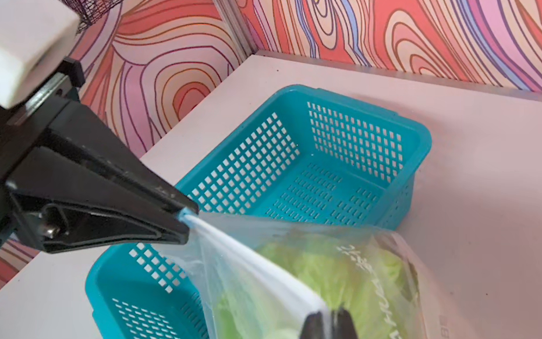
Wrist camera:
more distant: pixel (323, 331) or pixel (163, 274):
Pixel (163, 274).
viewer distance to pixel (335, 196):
54.9 cm.
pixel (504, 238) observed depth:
41.2 cm.
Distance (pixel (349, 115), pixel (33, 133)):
37.6 cm.
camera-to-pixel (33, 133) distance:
20.1 cm.
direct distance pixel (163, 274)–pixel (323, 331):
48.1 cm.
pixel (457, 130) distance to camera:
53.2 cm.
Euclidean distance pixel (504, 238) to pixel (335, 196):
21.9 cm.
